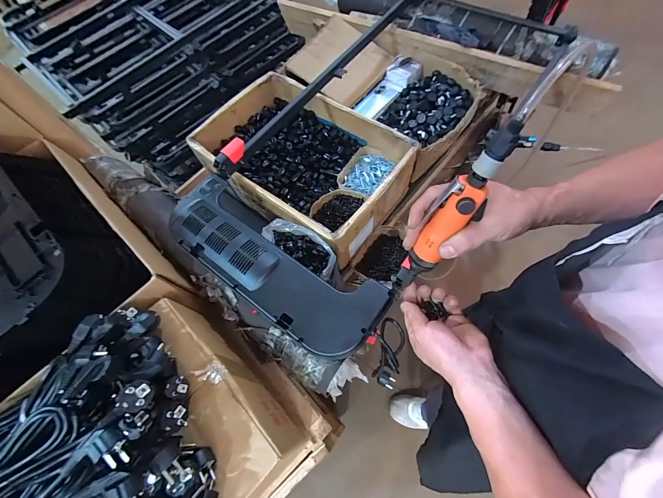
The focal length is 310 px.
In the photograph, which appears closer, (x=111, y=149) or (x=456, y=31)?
(x=456, y=31)

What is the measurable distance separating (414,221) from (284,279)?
288 millimetres

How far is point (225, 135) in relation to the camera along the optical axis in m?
0.912

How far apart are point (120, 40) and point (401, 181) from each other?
6.643ft

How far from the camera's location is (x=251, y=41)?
5.341 ft

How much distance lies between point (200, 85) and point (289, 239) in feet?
3.608

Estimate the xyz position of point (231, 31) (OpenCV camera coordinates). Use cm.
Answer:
(-50.7, -110.4, 156.0)

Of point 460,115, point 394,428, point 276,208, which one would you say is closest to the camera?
point 276,208

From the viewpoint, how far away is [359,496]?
3.646 ft

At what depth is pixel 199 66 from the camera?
140.1 centimetres

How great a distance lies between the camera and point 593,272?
0.305m

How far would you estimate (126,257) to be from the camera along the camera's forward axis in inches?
24.09

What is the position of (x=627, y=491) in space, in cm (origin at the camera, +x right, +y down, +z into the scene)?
(20.6, 16.8, 21.4)

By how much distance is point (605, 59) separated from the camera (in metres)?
0.796

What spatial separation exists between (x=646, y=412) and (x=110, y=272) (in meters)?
0.761

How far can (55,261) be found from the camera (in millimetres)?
504

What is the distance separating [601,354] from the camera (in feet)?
0.772

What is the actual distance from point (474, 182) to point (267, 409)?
473mm

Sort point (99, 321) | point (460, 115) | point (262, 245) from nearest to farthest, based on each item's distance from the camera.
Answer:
point (99, 321), point (262, 245), point (460, 115)

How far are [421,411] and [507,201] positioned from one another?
1.052 m

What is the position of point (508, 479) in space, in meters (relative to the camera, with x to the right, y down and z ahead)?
(0.182, 0.236, 0.316)

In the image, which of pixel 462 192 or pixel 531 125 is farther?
pixel 531 125

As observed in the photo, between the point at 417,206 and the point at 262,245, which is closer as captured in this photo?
the point at 417,206
